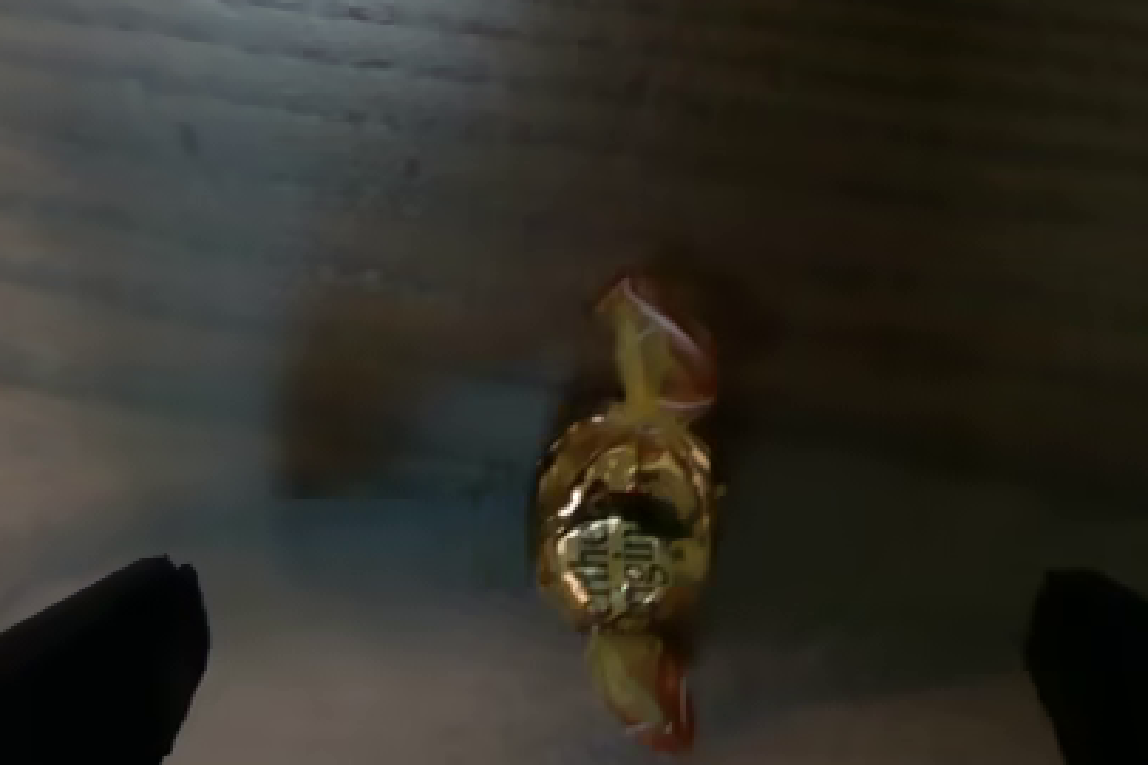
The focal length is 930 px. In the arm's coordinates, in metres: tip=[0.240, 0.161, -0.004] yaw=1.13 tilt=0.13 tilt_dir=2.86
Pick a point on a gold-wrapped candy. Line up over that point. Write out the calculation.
Gold-wrapped candy: at (627, 514)
Where the gripper would land: (630, 568)
Offset right in the image ~ 0.000 m
Offset up in the image ~ 0.008 m
Image right, in the arm's axes = (cos(yaw), sin(yaw)) = (cos(1.13), sin(1.13)) = (0.427, 0.904)
Image up, in the arm's axes = (-sin(yaw), cos(yaw)) = (-0.904, 0.427)
Move = offset right * image right + offset up * image up = 0.000 * (0.427, 0.904) + 0.008 * (-0.904, 0.427) = (-0.007, 0.003) m
New position = tip + move = (0.240, 0.161) + (-0.007, 0.003) = (0.233, 0.164) m
Distance to move = sqrt((-0.007)**2 + 0.003**2) = 0.008 m
Already lined up (within 0.02 m)? 0.008 < 0.02, so yes
